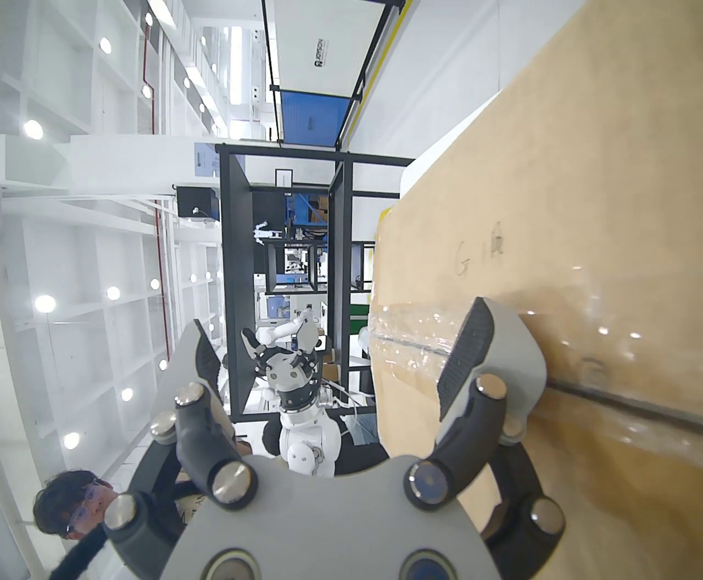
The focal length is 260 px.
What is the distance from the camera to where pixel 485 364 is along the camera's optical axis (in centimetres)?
7.6

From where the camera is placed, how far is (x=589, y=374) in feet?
0.247

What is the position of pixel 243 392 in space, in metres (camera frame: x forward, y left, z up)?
(0.764, 0.283, -0.295)

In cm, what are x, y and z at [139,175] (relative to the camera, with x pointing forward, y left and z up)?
(296.1, 235.7, 135.5)

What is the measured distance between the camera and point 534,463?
0.093 metres

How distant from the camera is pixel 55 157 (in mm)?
2778

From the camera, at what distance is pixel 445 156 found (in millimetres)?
155

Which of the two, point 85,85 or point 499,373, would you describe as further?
point 85,85

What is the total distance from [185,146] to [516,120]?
3.730 m

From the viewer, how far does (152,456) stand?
0.072 m

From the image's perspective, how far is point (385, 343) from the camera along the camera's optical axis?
0.247 m

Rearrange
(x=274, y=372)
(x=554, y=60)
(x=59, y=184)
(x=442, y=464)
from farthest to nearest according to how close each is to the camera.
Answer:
(x=59, y=184) → (x=274, y=372) → (x=554, y=60) → (x=442, y=464)

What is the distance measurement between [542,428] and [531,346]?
38 mm

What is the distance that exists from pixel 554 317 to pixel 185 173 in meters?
3.765

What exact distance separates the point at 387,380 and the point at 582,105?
225 millimetres

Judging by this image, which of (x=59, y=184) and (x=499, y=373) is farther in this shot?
(x=59, y=184)

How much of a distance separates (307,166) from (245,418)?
317.6cm

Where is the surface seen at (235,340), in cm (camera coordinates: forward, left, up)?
(71.9, 28.9, -13.7)

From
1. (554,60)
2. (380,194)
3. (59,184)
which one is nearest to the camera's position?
(554,60)

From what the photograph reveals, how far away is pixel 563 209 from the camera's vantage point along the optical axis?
84 mm

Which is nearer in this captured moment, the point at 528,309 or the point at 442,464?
the point at 442,464

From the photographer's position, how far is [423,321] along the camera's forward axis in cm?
17.6

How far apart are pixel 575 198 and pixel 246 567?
127 mm
